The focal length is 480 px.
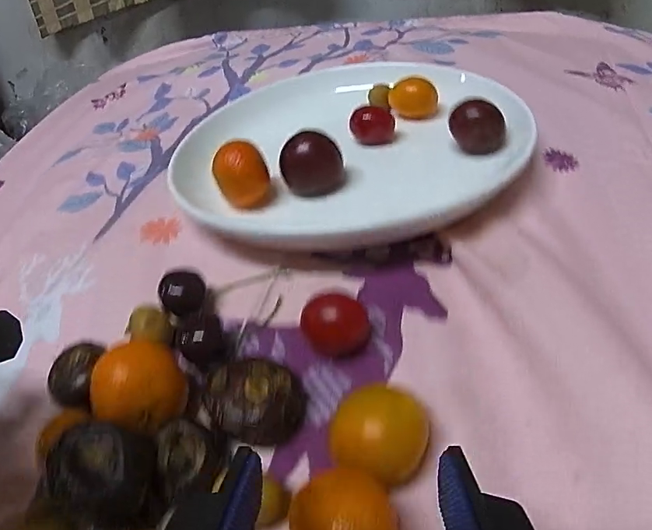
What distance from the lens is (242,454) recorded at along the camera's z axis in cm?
10.7

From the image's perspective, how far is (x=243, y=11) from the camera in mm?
1056

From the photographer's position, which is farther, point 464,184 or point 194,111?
point 194,111

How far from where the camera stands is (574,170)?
0.295m

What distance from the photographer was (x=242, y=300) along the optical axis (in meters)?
0.260

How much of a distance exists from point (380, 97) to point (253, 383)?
0.284 m

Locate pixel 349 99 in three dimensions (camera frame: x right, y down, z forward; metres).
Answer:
(0.020, -0.149, 0.411)

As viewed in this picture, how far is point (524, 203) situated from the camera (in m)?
0.274

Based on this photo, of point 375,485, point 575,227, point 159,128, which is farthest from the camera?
point 159,128

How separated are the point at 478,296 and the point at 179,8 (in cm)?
118.7

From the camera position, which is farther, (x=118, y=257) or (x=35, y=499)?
(x=118, y=257)

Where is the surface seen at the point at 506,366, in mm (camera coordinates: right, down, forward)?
(79, 43, 195)

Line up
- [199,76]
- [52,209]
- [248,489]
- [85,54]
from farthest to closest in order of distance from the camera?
[85,54] → [199,76] → [52,209] → [248,489]

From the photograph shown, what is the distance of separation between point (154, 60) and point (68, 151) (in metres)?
0.263

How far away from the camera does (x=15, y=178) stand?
19.36 inches

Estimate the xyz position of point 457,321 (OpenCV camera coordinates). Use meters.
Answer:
(0.062, 0.026, 0.221)

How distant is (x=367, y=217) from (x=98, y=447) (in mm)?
195

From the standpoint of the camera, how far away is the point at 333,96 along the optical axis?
0.417m

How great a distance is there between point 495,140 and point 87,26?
1.344 metres

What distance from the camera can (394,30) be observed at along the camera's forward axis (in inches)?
21.54

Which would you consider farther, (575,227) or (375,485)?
(575,227)

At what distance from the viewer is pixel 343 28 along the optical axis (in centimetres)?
58.5

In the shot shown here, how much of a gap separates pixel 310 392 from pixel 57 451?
0.113 meters
